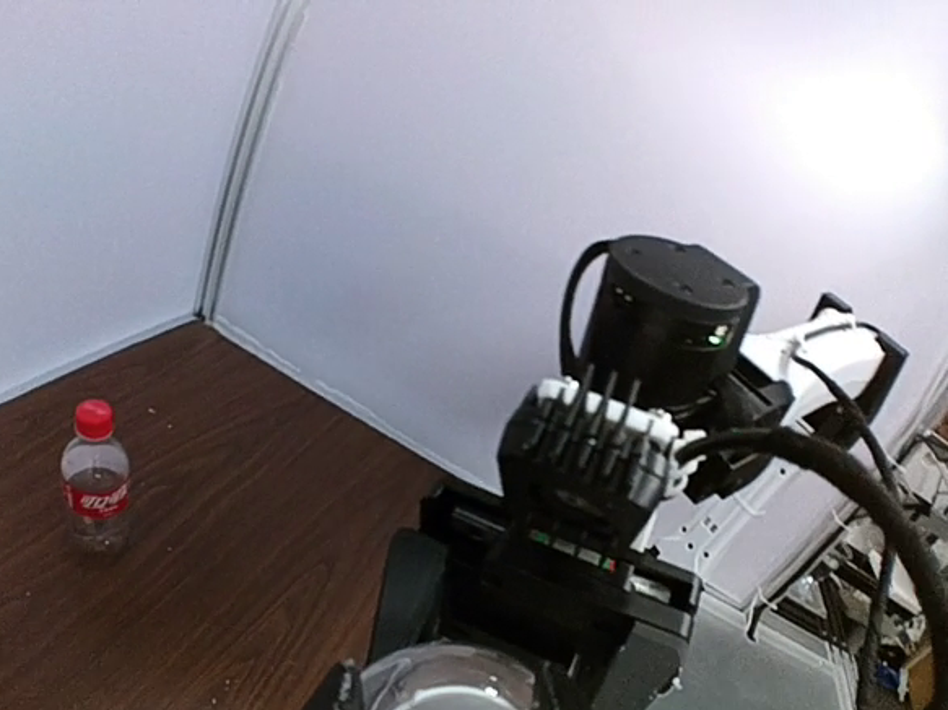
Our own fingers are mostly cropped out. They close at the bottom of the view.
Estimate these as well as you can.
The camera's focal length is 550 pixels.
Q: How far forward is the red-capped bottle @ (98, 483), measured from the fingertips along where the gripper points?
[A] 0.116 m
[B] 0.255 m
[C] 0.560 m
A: B
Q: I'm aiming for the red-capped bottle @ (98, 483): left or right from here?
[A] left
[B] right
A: A
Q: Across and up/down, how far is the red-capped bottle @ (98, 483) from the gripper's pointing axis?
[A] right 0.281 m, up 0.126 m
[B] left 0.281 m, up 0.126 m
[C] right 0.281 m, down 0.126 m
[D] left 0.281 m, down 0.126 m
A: D
